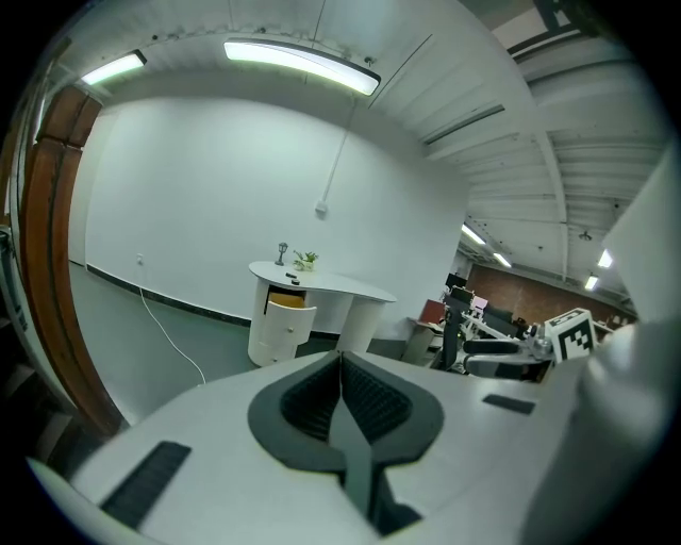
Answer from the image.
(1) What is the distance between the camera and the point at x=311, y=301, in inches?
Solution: 64.2 inches
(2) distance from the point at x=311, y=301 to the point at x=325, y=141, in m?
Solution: 1.623 meters
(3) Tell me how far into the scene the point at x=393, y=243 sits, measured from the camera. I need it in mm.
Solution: 1745 millimeters
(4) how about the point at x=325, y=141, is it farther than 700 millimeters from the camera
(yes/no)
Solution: Yes
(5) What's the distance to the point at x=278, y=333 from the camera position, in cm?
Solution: 75.5 centimeters
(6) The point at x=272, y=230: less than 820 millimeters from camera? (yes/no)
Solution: No
